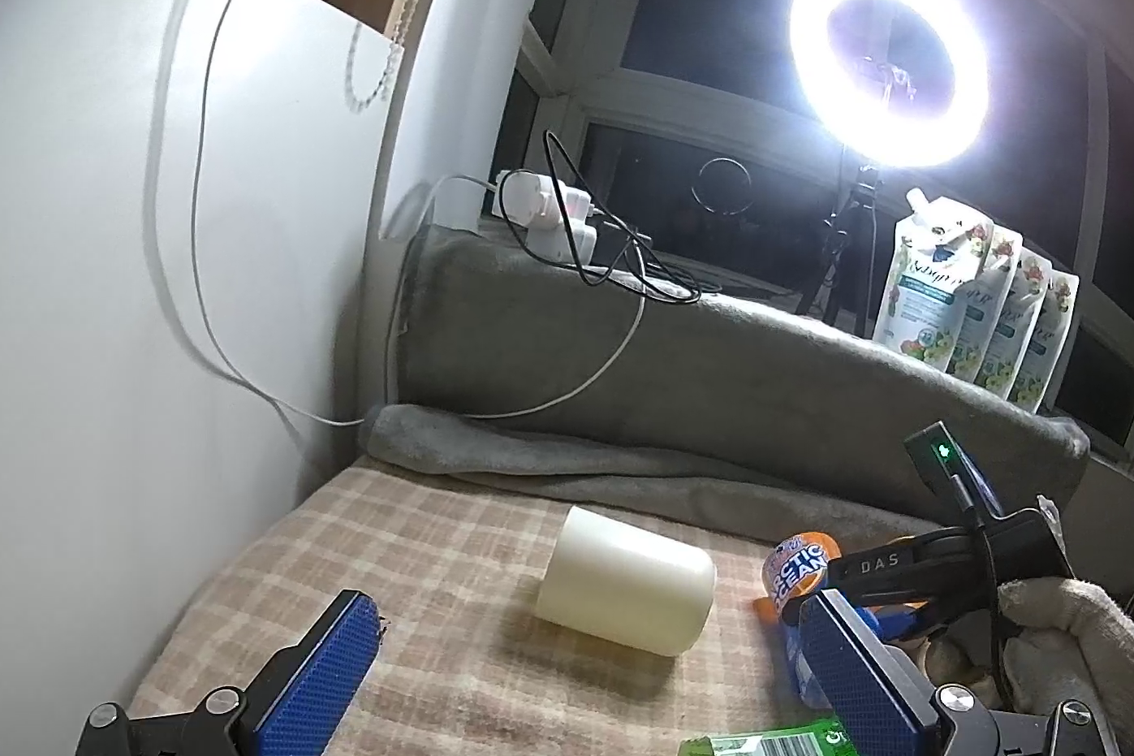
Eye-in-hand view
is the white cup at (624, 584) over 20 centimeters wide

No.

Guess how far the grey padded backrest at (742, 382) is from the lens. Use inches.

17.1 inches.

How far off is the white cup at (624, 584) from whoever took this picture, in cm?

27.1 centimeters.

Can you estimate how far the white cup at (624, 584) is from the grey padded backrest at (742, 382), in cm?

24.3 centimeters.

